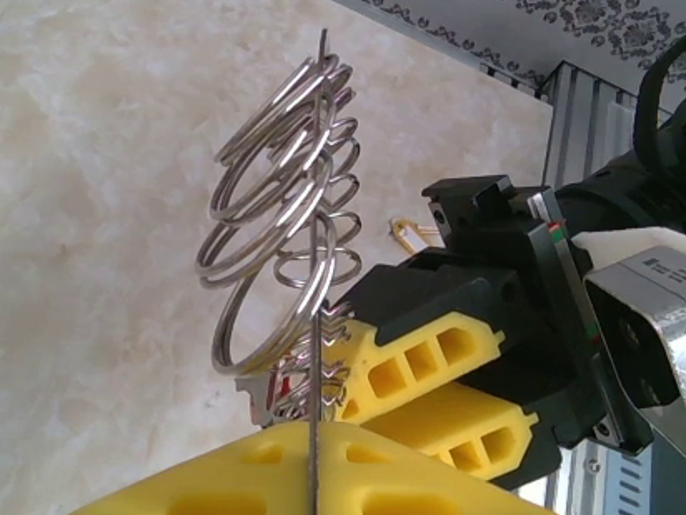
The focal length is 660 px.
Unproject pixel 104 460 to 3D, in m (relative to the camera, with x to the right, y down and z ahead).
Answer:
(-0.154, 0.131, 0.422)

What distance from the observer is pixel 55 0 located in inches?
22.36

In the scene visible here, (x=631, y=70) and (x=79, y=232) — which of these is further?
(x=631, y=70)

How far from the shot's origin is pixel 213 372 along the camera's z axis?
0.470 meters

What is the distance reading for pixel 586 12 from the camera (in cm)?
69.9

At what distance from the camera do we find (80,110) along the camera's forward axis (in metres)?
0.527

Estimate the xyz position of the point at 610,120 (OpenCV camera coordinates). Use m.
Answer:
(0.298, -0.153, 0.738)

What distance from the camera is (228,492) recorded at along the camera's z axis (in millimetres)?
73

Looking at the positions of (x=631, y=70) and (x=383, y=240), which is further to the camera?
(x=631, y=70)

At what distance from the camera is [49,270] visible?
0.462m

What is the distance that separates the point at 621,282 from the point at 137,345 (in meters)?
0.360

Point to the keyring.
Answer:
(317, 312)

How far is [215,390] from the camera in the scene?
0.464 metres

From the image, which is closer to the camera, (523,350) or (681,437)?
(681,437)

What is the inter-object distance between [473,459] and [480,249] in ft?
0.218

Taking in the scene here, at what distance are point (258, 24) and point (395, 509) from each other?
624 millimetres

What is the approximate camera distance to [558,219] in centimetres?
21.2

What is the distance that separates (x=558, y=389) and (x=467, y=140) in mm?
471
